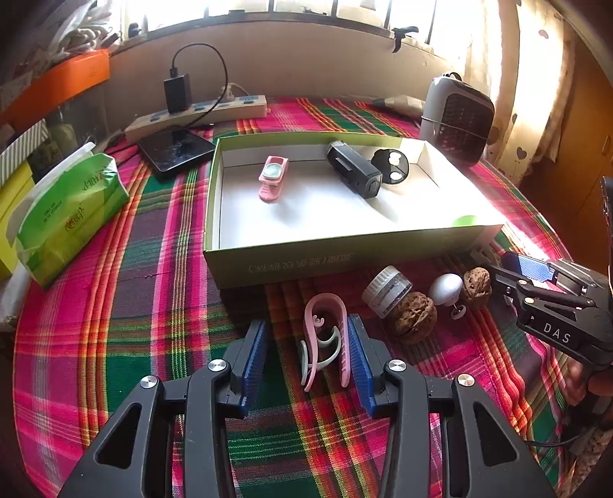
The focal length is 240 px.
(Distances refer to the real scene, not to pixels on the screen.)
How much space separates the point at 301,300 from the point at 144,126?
38.8 cm

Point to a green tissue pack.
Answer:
(65,215)

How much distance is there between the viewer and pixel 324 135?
0.709 ft

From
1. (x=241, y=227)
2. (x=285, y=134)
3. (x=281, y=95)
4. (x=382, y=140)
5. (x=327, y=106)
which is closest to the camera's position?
(x=241, y=227)

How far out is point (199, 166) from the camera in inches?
8.89

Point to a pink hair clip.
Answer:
(326, 337)

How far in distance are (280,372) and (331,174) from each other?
187 mm

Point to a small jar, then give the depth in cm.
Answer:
(385,289), 12.1 cm

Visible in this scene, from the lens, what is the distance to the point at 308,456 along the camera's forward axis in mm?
86

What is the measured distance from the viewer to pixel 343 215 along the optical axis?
7.43 inches

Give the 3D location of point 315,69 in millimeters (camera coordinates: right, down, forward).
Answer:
(21, -436, 409)

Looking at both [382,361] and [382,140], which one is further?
[382,140]

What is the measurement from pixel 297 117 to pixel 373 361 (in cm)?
38.6

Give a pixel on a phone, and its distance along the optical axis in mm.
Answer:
(176, 149), 235 mm

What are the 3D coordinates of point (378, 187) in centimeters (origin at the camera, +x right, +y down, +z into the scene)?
(6.6, -6.6, 20.0)

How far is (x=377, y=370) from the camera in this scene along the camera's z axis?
0.076 m

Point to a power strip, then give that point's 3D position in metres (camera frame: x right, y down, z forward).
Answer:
[199, 115], at (-0.171, -0.233, 0.299)

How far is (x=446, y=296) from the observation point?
127 mm

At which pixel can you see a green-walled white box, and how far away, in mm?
[345, 257], 137 mm

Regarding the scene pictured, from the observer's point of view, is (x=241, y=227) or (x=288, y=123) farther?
(x=288, y=123)

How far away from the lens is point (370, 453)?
0.283ft

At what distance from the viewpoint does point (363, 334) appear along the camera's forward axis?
0.326 ft

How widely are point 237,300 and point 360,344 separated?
7.7 centimetres
